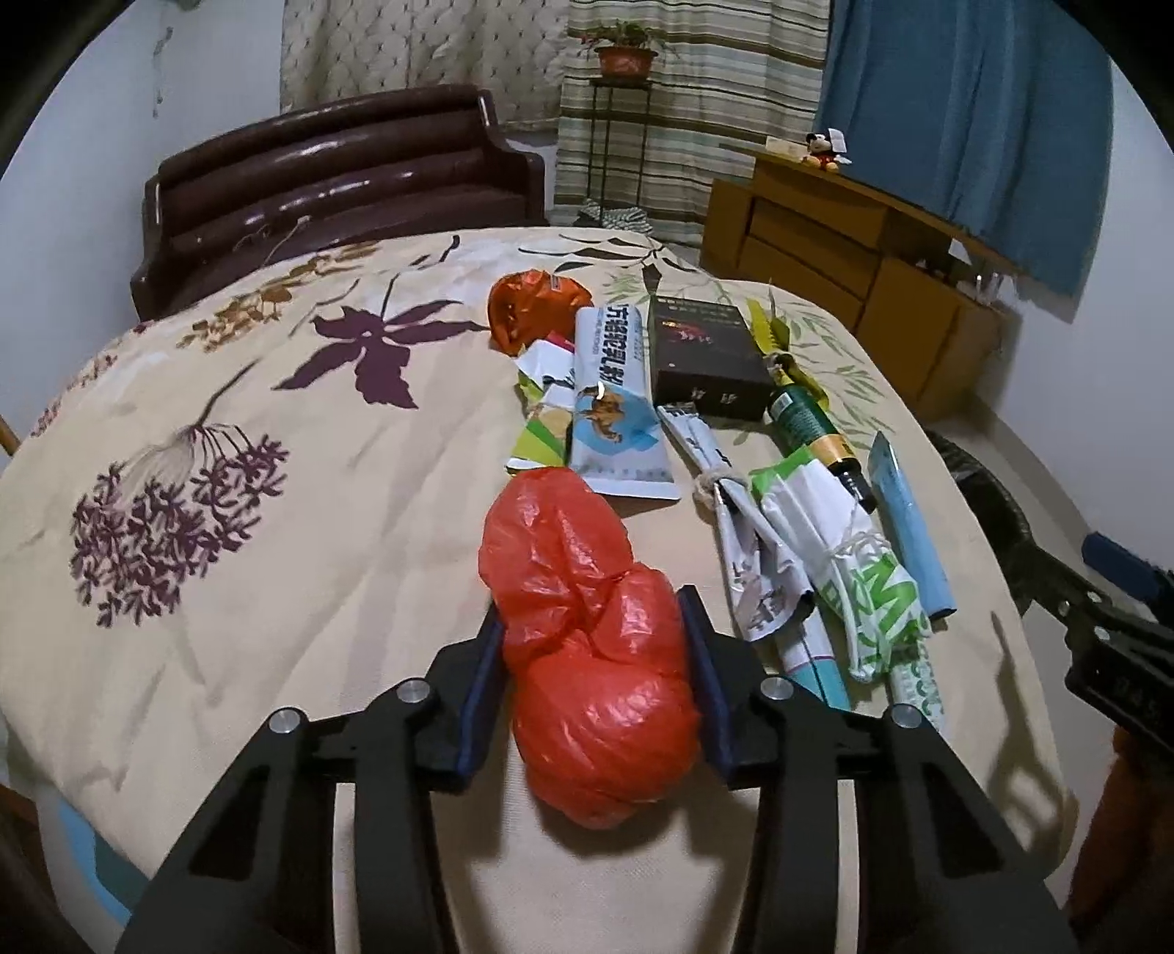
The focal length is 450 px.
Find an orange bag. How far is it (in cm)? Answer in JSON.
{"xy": [532, 303], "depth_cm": 21.2}
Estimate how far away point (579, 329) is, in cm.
19.2
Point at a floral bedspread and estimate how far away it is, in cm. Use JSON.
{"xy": [242, 518], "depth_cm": 14.0}
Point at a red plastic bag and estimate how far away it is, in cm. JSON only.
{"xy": [596, 657], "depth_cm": 9.0}
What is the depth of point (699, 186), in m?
1.950
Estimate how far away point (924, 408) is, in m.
1.181
